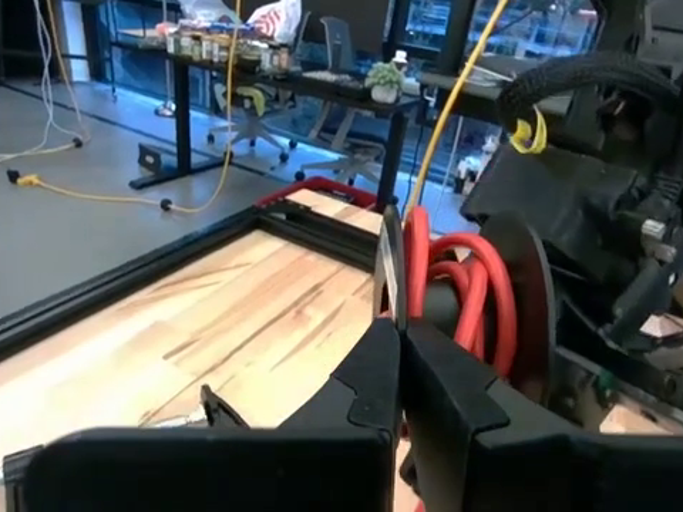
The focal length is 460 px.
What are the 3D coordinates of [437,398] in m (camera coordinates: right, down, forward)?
(0.015, 0.022, 0.071)

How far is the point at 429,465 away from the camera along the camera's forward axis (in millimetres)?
78

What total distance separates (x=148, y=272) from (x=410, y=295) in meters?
0.470

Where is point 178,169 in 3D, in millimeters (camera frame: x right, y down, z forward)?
(-1071, -566, 3045)

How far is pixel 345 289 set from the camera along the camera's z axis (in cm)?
56.4

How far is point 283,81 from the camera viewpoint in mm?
2030

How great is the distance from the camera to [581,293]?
17.8cm

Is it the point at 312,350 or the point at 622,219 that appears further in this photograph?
the point at 312,350

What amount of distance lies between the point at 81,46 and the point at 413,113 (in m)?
4.124

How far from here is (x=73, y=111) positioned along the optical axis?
3952 mm

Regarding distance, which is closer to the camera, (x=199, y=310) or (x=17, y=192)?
(x=199, y=310)

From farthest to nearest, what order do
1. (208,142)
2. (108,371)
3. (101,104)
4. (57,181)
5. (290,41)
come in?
(101,104)
(208,142)
(290,41)
(57,181)
(108,371)

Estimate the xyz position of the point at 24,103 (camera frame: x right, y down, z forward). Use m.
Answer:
(-2.743, -1.326, 4.002)

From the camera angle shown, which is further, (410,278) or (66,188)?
(66,188)

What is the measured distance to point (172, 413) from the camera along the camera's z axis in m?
0.370

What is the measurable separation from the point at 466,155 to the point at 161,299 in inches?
126.63

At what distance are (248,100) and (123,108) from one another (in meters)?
1.604

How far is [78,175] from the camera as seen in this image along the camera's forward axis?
2.833 meters

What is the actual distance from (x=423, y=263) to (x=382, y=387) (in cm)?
5.1

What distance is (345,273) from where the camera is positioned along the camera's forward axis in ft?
1.964

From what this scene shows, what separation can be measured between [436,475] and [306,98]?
11.448 feet

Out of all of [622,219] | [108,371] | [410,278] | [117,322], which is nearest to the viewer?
[410,278]

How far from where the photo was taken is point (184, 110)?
285.8 cm
